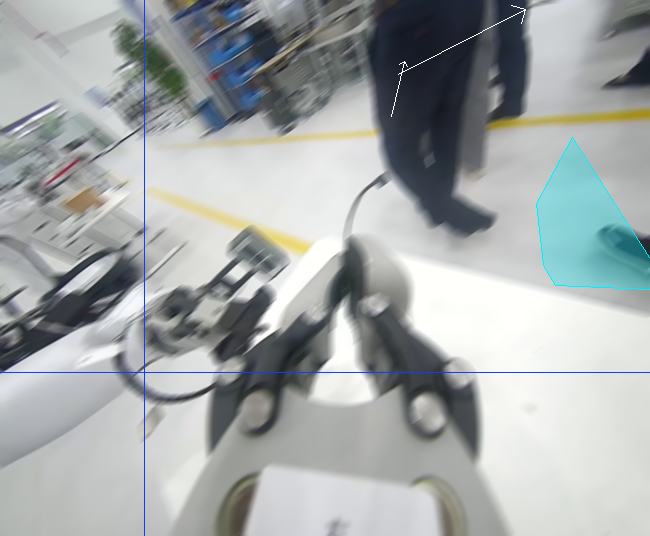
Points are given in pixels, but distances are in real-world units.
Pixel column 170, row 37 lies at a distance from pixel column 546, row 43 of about 5.3m.
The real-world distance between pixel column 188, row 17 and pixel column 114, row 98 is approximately 2.7m.
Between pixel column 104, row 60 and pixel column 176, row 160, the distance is 2.4m.
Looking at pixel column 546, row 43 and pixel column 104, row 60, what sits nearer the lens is pixel column 546, row 43.
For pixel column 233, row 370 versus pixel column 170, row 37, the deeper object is pixel column 170, row 37.
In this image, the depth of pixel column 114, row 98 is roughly 4.8m.
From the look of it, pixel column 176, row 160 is 4.5m from the camera.
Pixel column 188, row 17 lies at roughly 3.6m from the camera.
